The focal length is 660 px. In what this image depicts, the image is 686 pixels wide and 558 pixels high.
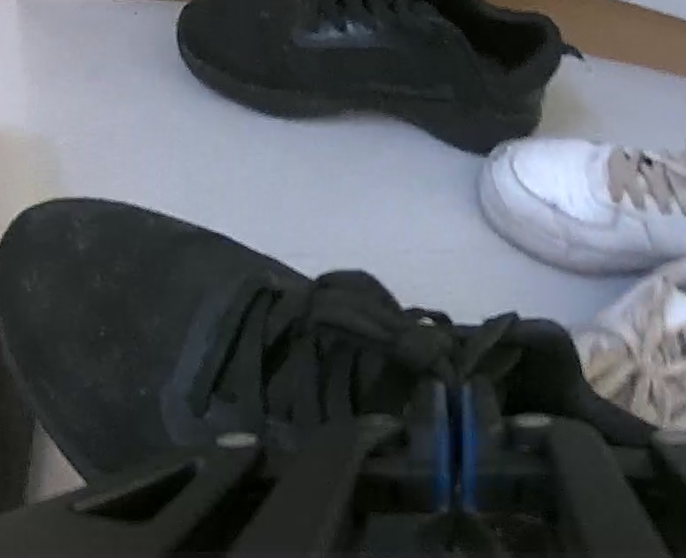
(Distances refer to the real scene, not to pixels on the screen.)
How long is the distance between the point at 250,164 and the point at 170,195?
0.06 m

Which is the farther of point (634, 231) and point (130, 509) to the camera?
point (634, 231)

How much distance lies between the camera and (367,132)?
0.48 metres

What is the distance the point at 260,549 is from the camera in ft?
0.22

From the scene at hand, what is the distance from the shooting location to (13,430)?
289 mm

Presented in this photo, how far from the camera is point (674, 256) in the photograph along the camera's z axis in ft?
1.33

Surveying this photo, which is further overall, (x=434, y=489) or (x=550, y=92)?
(x=550, y=92)

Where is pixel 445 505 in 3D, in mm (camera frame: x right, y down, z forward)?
(14, 33, 91)

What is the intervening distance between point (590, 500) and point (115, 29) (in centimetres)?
47.9

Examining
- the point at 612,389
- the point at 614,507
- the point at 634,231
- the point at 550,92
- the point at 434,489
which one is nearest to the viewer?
the point at 614,507

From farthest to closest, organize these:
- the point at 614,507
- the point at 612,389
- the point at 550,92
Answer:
the point at 550,92 → the point at 612,389 → the point at 614,507

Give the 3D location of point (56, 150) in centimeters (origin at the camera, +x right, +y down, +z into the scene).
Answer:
(-18.9, -7.7, 39.8)

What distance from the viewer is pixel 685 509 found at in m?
0.07

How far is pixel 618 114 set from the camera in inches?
23.24

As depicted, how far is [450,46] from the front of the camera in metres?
0.40

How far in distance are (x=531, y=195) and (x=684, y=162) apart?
0.369 feet

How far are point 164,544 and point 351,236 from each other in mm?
375

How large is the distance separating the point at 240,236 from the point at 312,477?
0.34 metres

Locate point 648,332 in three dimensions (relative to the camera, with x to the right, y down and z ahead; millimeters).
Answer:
(167, 32, 340)

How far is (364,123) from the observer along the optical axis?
0.48m

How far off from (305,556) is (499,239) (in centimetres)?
42.8

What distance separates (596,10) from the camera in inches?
21.49

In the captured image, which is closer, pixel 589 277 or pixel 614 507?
pixel 614 507
